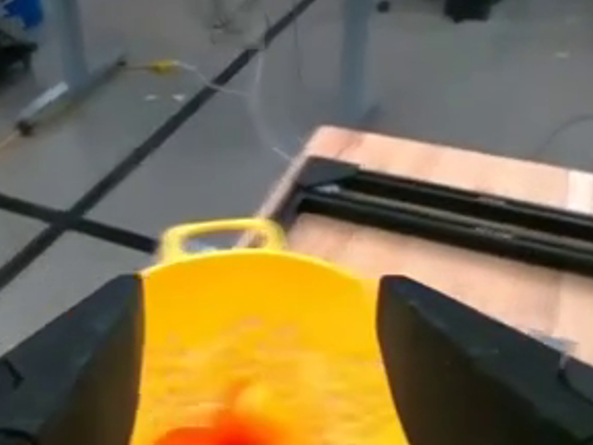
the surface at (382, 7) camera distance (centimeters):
360
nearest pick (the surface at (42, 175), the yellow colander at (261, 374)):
yellow colander at (261, 374)
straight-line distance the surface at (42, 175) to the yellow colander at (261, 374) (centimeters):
219
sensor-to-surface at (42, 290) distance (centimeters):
181
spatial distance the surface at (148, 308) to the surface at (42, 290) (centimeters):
167
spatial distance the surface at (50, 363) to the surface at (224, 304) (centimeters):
23
